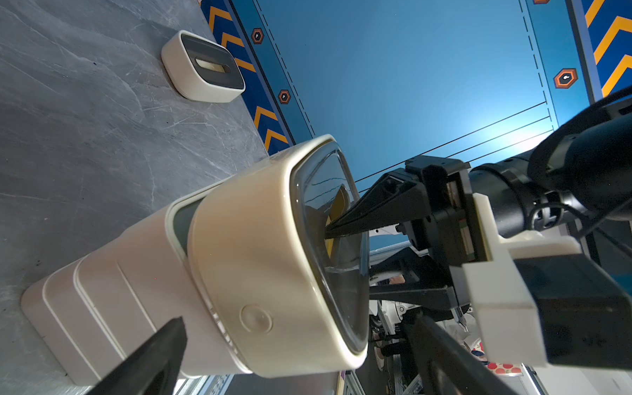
[request] Estimate how far pixel <491, 58> lies from pixel <221, 389> in the physical scene. I need it in cm.
[reply] 89.1cm
[request] Would you say pixel <154, 43> lies more than 110cm from where the camera is? Reply YES or NO.
[reply] NO
[request] What's the camera depth reading for pixel <221, 389> in cm?
[reply] 38.2cm
